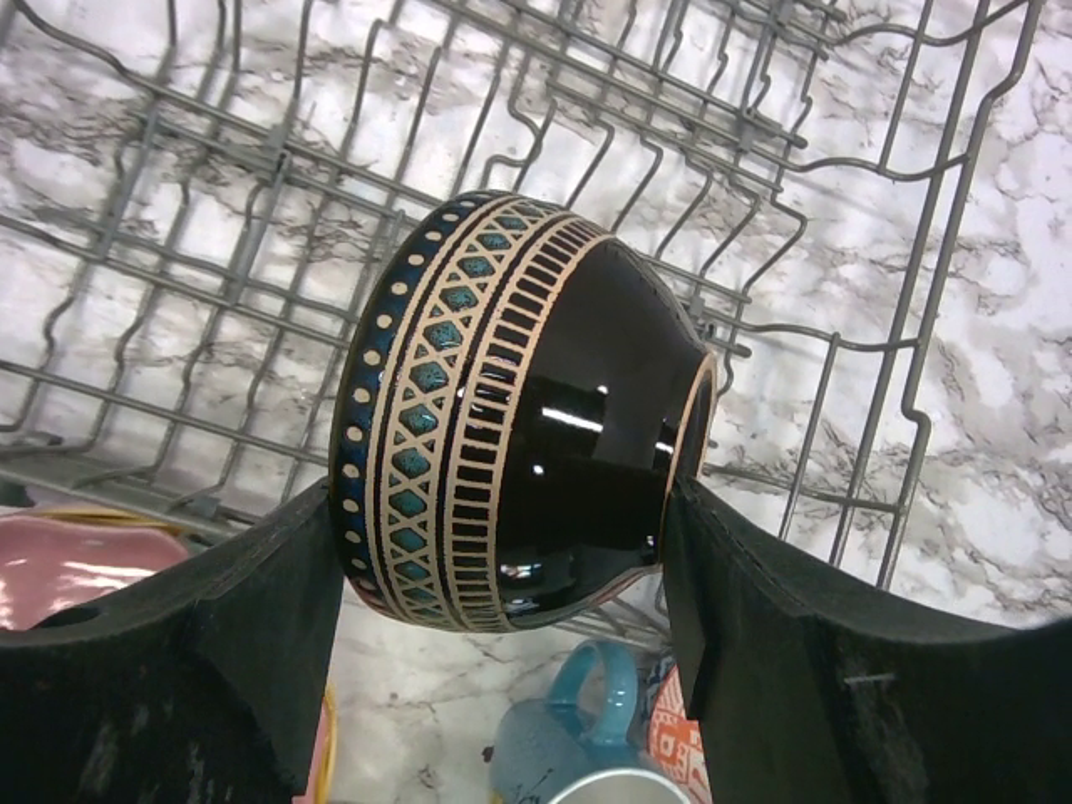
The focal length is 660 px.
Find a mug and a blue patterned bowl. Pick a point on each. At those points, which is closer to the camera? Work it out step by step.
Mug: pixel (553, 746), depth ≈ 27.6 cm
Blue patterned bowl: pixel (526, 394), depth ≈ 11.8 cm
Depths: 11.8 < 27.6
Closer to the camera: blue patterned bowl
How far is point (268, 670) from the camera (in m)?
0.100
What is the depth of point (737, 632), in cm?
10.1
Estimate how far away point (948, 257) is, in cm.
32.2
